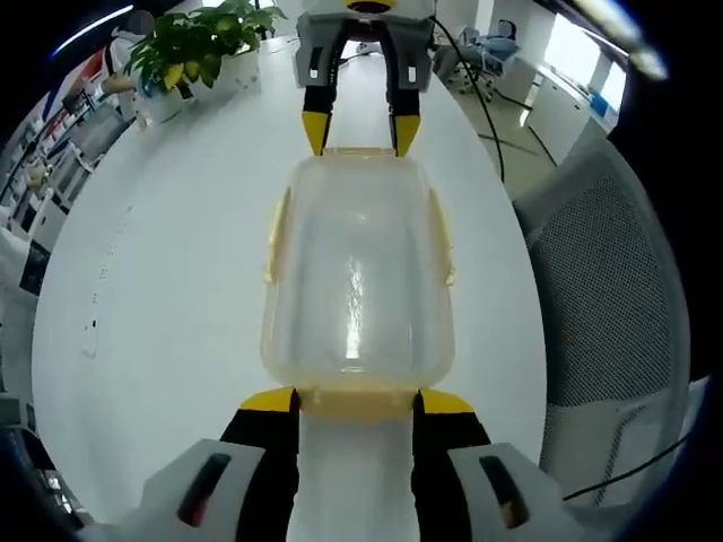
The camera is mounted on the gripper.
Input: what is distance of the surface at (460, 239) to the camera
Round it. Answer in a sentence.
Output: It's roughly 0.24 m from the lens.
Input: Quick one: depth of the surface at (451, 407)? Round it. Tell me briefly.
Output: Estimated at 0.09 m.
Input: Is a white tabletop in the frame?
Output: Yes
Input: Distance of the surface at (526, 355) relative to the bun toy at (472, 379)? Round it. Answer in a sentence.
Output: This image doesn't seem to have a bun toy in it.
